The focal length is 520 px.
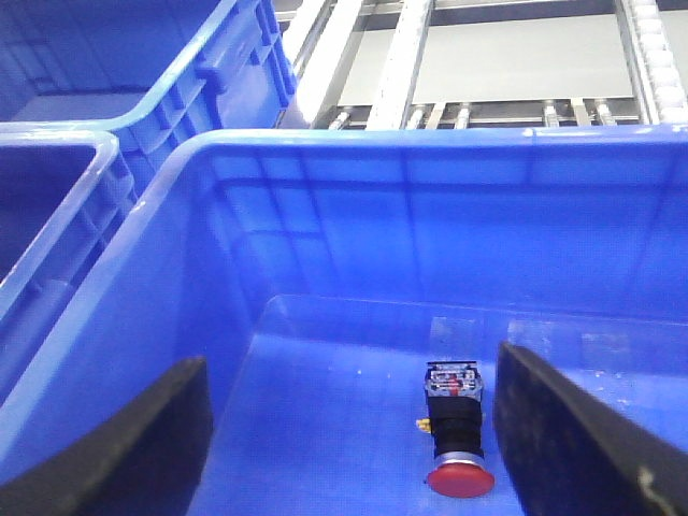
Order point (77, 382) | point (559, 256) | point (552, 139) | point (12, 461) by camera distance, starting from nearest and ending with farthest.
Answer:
point (12, 461) → point (77, 382) → point (552, 139) → point (559, 256)

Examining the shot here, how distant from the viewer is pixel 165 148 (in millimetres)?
394

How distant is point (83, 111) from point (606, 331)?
681 millimetres

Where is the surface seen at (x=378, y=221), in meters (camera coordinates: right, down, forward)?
(0.020, -0.016, 0.340)

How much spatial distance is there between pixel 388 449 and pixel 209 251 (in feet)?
0.565

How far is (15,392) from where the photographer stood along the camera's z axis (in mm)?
221

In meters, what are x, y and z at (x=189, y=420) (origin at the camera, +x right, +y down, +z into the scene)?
(-0.031, 0.034, 0.103)

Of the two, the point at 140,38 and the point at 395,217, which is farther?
the point at 140,38

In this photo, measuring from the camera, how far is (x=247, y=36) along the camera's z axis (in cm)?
49.5

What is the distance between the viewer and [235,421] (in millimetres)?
363

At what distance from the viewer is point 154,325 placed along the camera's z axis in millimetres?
291

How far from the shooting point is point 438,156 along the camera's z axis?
290 millimetres

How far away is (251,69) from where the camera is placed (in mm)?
531

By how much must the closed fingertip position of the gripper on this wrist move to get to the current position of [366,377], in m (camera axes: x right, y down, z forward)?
(0.012, 0.060, 0.253)

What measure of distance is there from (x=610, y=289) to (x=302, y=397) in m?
0.216

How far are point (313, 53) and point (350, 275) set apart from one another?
20.02 inches

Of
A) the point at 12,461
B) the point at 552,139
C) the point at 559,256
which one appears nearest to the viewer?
the point at 12,461

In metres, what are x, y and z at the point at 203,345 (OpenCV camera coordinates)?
(-0.093, 0.064, 0.341)

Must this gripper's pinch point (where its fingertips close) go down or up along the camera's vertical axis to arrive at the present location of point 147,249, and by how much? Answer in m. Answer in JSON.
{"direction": "up", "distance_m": 0.030}

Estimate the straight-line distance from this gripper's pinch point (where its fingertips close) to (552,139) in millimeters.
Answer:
203

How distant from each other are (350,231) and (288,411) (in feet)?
0.430

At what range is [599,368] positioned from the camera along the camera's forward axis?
1.126 feet

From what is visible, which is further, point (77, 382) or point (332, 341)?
point (332, 341)

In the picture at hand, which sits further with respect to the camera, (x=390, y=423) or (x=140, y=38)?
(x=140, y=38)

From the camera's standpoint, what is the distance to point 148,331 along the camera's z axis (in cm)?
28.6

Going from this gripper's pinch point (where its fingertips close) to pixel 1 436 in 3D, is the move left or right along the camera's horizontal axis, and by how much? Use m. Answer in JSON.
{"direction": "left", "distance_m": 0.137}

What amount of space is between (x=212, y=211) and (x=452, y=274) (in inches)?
6.56
